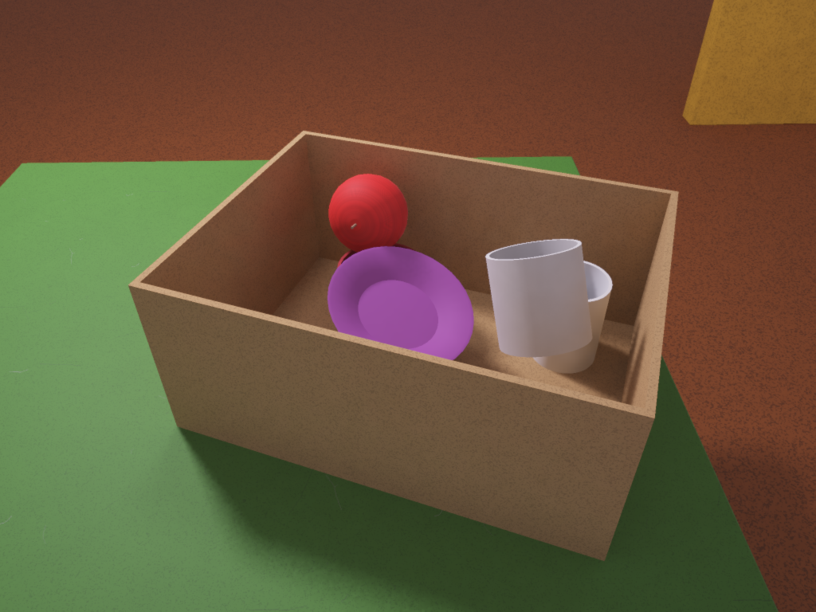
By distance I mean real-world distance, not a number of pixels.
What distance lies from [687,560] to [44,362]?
646mm

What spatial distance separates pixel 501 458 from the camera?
19.25 inches

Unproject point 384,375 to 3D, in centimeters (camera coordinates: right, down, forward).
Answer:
(-1.7, 5.1, 47.9)

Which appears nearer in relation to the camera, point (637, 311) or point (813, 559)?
point (637, 311)

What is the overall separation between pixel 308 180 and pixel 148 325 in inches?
11.39

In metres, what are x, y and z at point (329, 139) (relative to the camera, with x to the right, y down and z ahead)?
(-0.086, -0.183, 0.724)

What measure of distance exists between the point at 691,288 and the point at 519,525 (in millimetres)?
1451

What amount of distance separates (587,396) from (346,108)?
8.193 feet

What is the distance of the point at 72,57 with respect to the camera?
10.583 ft

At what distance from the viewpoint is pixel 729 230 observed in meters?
2.02

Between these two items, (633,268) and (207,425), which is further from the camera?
(633,268)

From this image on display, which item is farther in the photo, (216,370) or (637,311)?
(637,311)

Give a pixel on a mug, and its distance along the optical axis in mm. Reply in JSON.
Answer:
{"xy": [539, 298], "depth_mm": 521}

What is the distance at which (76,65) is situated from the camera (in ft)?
10.30

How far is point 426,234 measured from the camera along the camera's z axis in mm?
757

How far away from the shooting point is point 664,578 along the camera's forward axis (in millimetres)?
510

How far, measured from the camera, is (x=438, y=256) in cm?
77.0

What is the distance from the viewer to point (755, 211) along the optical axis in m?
2.10
